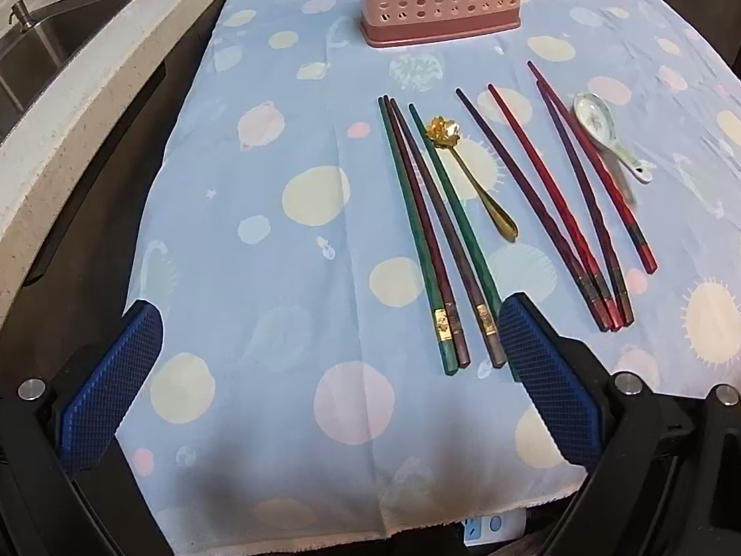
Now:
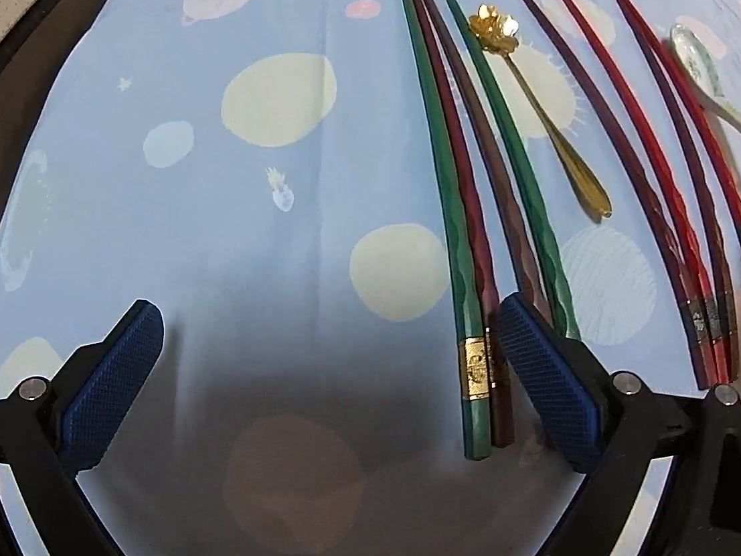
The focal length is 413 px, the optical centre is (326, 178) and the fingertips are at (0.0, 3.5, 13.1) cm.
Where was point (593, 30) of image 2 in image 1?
[513, 115]
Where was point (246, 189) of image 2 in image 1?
[306, 251]
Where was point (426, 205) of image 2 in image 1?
[406, 245]
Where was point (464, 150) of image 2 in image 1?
[425, 212]
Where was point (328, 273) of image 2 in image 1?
[358, 288]
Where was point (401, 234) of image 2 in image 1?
[395, 263]
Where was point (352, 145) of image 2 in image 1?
[362, 214]
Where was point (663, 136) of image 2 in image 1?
[562, 180]
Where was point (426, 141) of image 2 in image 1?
[403, 210]
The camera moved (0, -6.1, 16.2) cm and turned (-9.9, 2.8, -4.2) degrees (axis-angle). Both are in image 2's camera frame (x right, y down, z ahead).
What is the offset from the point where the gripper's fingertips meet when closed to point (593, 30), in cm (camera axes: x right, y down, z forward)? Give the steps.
Same point in image 1: (513, 115)
Lens distortion: too large to triangulate
Estimated depth ≈ 19.0 cm
Right of the camera ≈ 15.3 cm
Down from the camera ≈ -8.5 cm
From the fingertips = (right, down, depth) - fingertips = (15.3, -8.5, 19.0) - (0.0, 3.5, 13.1) = (15.3, -12.0, 5.9) cm
Between the fingers? no
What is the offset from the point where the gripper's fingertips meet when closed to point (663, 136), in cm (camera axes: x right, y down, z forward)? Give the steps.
Same point in image 1: (562, 180)
Lens distortion: too large to triangulate
Estimated depth ≈ 15.3 cm
Right of the camera ≈ 16.7 cm
Down from the camera ≈ -2.1 cm
From the fingertips = (right, down, depth) - fingertips = (16.7, -2.1, 15.3) - (0.0, 3.5, 13.1) = (16.7, -5.6, 2.2) cm
Between the fingers? no
